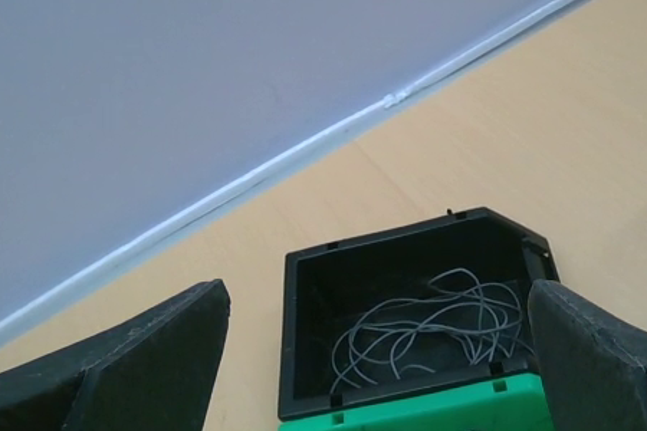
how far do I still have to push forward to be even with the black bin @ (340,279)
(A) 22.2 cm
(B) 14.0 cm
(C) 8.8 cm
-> (B) 14.0 cm
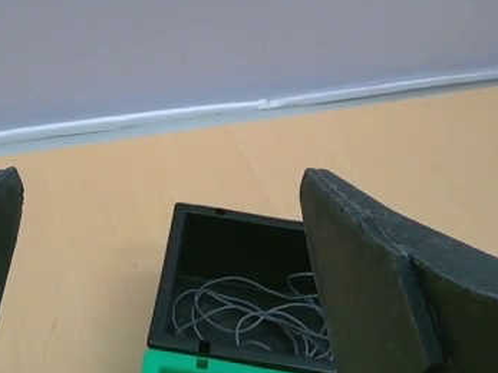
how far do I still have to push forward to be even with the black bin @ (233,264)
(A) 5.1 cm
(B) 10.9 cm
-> (B) 10.9 cm
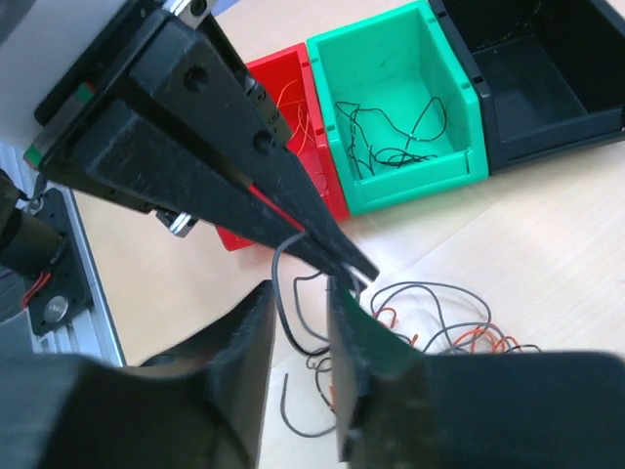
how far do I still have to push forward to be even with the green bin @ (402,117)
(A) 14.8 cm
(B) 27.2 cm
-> (B) 27.2 cm
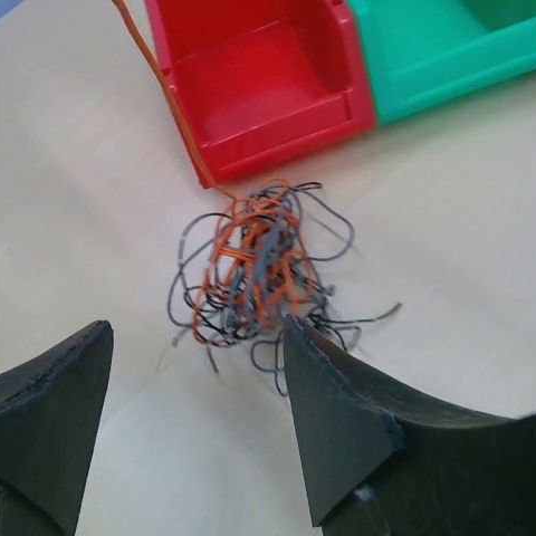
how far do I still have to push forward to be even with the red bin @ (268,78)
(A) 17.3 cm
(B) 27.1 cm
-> (B) 27.1 cm
